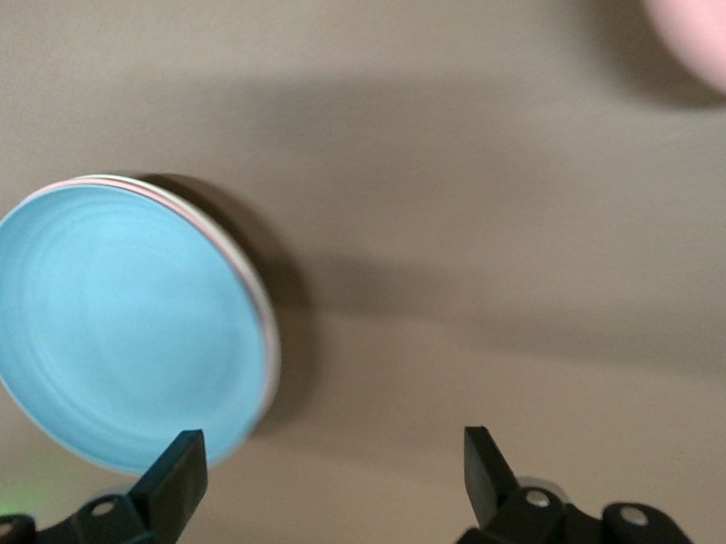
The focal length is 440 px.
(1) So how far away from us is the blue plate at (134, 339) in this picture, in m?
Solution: 0.310 m
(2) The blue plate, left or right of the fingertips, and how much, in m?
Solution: left 0.152 m
